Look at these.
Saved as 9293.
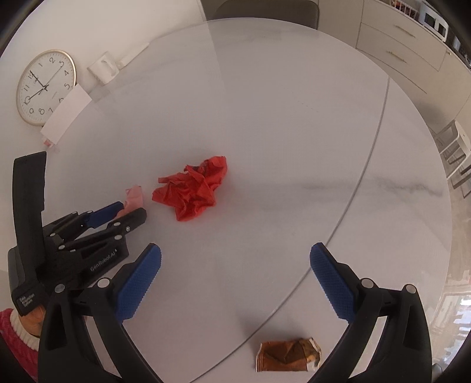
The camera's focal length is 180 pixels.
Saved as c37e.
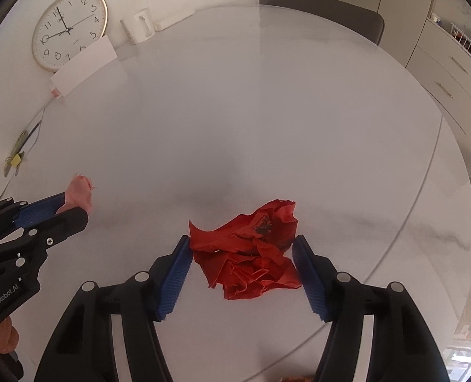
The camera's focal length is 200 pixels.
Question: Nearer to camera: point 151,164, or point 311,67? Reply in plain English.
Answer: For point 151,164 versus point 311,67, closer to the camera is point 151,164.

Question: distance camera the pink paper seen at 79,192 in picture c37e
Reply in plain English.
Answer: The camera sees the pink paper seen at 79,192 in picture c37e at a depth of 10.6 centimetres.

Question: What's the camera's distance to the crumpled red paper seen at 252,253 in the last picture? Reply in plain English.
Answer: The distance from the camera to the crumpled red paper seen at 252,253 in the last picture is 9.7 centimetres.

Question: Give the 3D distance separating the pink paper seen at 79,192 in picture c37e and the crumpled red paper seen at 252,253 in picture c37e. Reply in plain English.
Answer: The real-world distance between the pink paper seen at 79,192 in picture c37e and the crumpled red paper seen at 252,253 in picture c37e is approximately 12.4 centimetres.

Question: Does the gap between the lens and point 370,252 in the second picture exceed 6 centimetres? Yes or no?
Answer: yes

